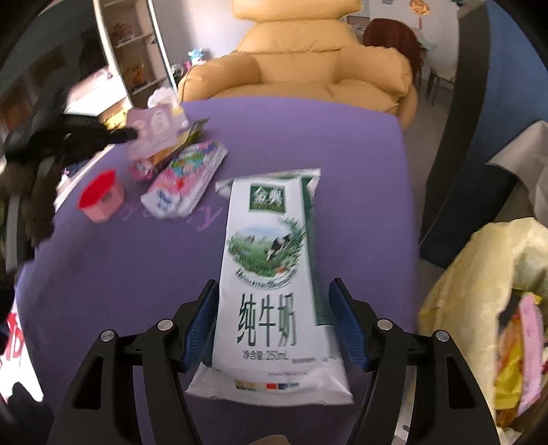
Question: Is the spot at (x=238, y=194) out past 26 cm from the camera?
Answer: No.

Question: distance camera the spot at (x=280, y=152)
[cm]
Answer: Looks like 23.1 cm.

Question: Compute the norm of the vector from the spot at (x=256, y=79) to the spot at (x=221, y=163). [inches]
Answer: About 28.2 in.

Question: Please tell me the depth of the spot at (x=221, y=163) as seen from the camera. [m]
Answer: About 0.231 m.

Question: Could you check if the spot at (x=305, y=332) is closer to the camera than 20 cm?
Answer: Yes.

